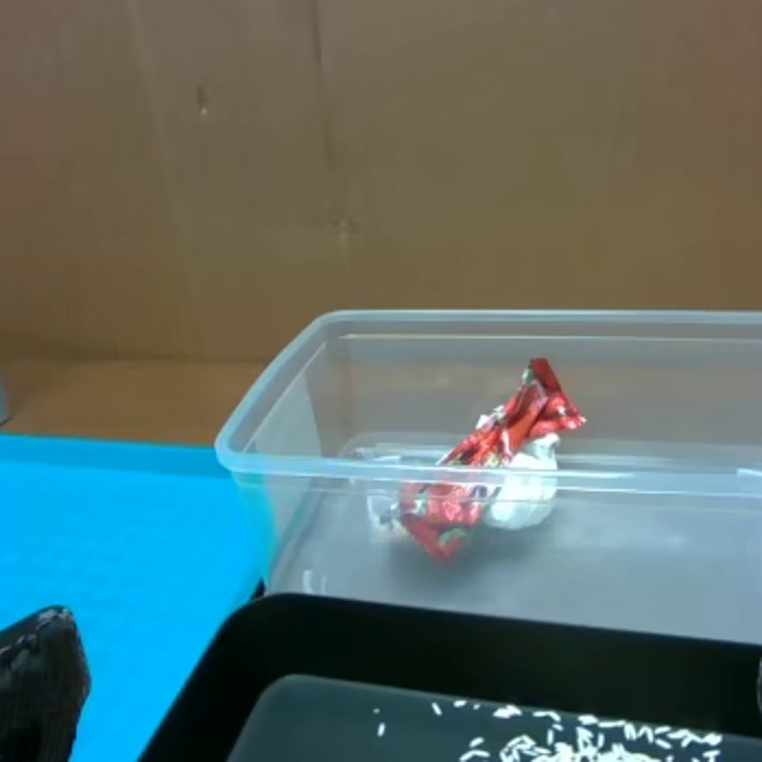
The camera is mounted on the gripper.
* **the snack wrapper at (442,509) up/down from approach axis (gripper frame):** down 97 mm
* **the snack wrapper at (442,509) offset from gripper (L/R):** right 8 mm
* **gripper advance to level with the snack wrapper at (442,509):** 175 mm
